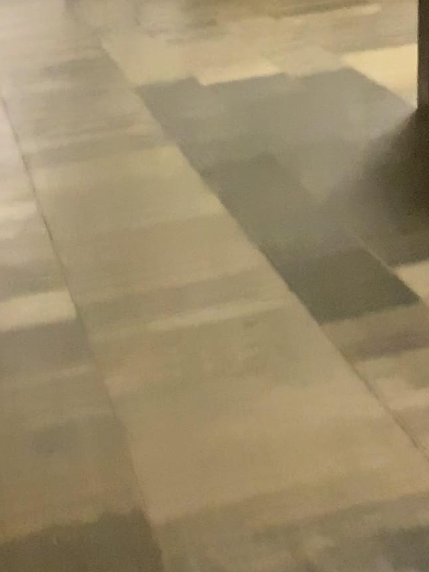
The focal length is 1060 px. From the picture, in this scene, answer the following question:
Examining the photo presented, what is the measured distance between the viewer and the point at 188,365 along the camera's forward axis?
266cm

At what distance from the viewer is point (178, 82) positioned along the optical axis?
481cm

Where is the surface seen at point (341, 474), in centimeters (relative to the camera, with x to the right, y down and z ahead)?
(27, 40, 224)

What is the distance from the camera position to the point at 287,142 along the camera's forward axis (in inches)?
160

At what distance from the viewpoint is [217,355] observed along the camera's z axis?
270 centimetres

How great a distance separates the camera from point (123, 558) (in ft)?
6.73

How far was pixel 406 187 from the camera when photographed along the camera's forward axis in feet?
11.8

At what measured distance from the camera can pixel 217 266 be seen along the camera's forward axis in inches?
124

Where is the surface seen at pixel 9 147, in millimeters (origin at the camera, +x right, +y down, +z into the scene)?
(-818, -553, 4216)

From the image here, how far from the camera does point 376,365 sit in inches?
103

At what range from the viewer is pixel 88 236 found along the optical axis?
3417 millimetres
